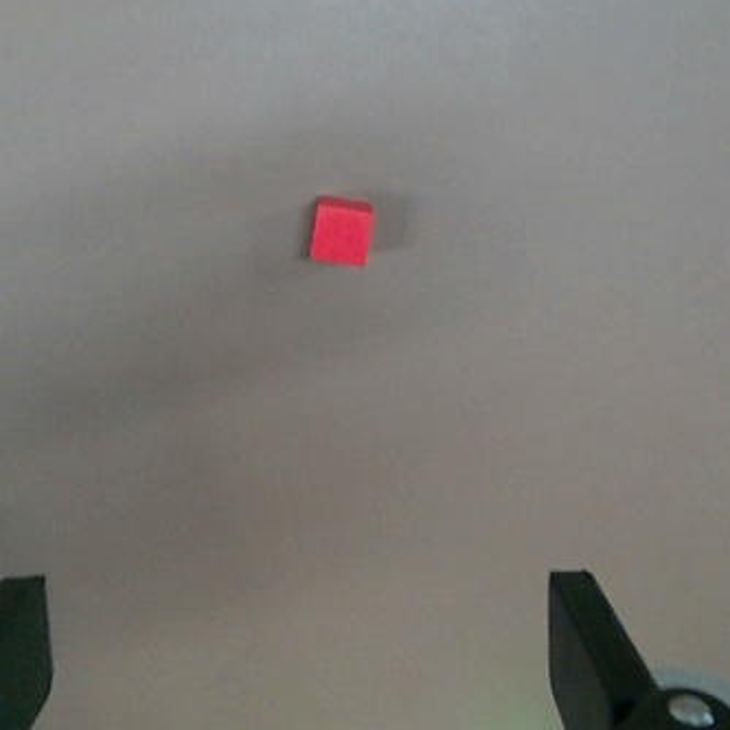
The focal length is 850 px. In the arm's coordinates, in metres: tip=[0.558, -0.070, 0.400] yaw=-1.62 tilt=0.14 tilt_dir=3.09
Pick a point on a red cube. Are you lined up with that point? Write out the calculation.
Red cube: pixel (343, 231)
Where the gripper would land: (332, 215)
Error right in the picture: about 0.006 m
Error up in the picture: about -0.010 m
Picture right, in the arm's axes = (cos(yaw), sin(yaw)) = (cos(-1.62), sin(-1.62)) = (-0.049, -0.999)
Picture up, in the arm's axes = (-sin(yaw), cos(yaw)) = (0.999, -0.049)
Move = error right * picture right + error up * picture up = 0.006 * (-0.049, -0.999) + (-0.010) * (0.999, -0.049) = (-0.010, -0.006) m
New position = tip + move = (0.558, -0.070) + (-0.010, -0.006) = (0.548, -0.076) m
Length of the move = sqrt((-0.010)^2 + (-0.006)^2) = 0.012 m
Lined up (within 0.02 m)? 0.012 < 0.02, so yes
